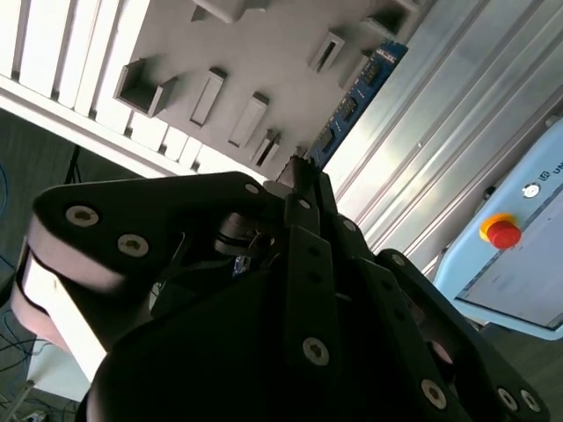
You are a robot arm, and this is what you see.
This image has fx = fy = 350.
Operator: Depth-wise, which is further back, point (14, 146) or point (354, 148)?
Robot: Point (14, 146)
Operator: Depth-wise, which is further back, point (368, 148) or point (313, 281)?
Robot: Point (368, 148)
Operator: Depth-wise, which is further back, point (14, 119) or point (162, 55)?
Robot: Point (14, 119)
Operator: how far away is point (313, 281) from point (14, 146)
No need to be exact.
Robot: 161 cm
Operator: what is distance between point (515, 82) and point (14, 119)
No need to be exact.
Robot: 152 cm
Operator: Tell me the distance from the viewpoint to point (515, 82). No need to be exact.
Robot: 33 cm
